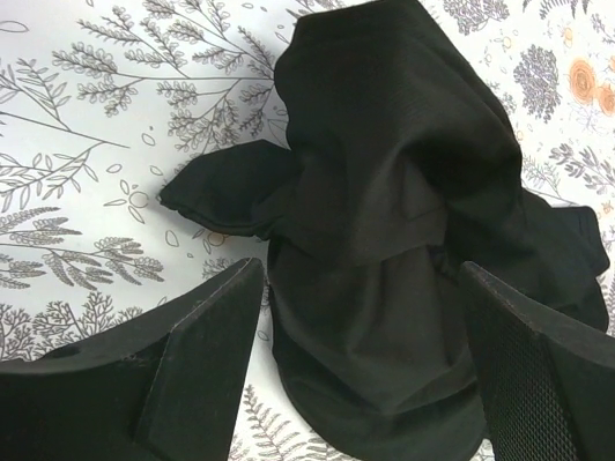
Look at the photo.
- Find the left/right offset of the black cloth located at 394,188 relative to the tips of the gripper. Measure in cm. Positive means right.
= +1.4
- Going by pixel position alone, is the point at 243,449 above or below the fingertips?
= below
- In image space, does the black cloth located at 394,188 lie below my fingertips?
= no
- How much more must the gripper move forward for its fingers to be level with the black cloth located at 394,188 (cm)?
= 3.6
